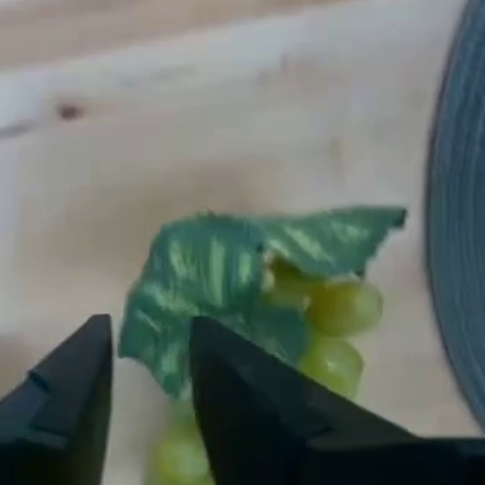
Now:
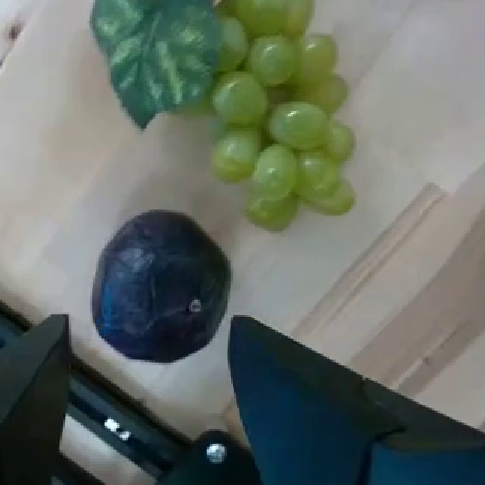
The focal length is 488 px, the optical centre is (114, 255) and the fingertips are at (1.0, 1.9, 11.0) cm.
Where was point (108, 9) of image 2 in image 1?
[193, 247]
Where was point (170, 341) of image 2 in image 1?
out of view
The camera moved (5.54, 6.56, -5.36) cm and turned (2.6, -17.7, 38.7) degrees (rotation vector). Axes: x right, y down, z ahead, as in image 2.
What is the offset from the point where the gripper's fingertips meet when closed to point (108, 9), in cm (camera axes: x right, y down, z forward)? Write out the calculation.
In image 1: (193, 247)
Lens distortion: small
With the camera's turn undone = (193, 247) rotated by (-2.6, 17.7, -38.7) degrees = (331, 163)
Shift in x = 331 - 108 = 223 px
Pixels from centre = 331 - 114 = 217 px
Depth = (focal length × move right - pixels from centre × move ahead) / shift = (488 × 5.54 - 217 × (-5.36)) / 223 = (2703.52 - (-1163.12)) / 223 = 3866.64 / 223 = 17.3 cm
Right of the camera = (x - centre x) × depth / focal length = (108 - 114) × 17.3 / 488 = -0.2 cm
Down from the camera = (y - centre y) × depth / focal length = (9 - 255) × 17.3 / 488 = -8.7 cm
From the fingertips = (right, down, depth) - fingertips = (-0.2, -8.7, 17.3) - (1.0, 1.9, 11.0) = (-1.2, -10.6, 6.3) cm
Between the fingers? no
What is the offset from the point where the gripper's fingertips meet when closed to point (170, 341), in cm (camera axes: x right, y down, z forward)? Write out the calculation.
In image 1: out of view, so can't triangulate
Depth by eye ≈ 19.4 cm
Right of the camera = (x - centre x) × depth / focal length = (170 - 114) × 19.4 / 488 = 2.2 cm
Down from the camera = (y - centre y) × depth / focal length = (341 - 255) × 19.4 / 488 = 3.4 cm
From the fingertips = (right, down, depth) - fingertips = (2.2, 3.4, 19.4) - (1.0, 1.9, 11.0) = (1.2, 1.5, 8.4) cm
Between the fingers? no
